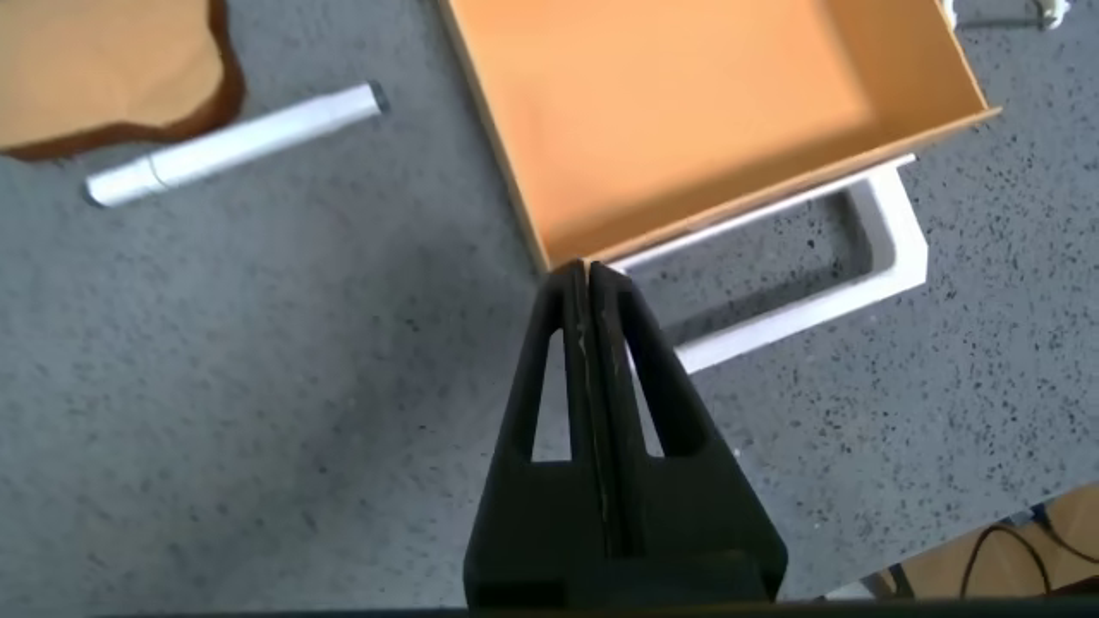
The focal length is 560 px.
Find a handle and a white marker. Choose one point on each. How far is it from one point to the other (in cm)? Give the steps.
Handle: pixel (876, 187), depth ~ 24.6 cm
White marker: pixel (189, 162), depth ~ 26.5 cm
Gap in the image plane ~ 31.9 cm
Depth gap = 26.5 - 24.6 = 1.9 cm
Distance = sqrt(gap in the image plane**2 + depth gap**2) = sqrt(31.9**2 + 1.9**2) = 32.0 cm
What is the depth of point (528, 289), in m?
0.274
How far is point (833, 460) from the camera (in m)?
0.267
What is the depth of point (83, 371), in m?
0.265
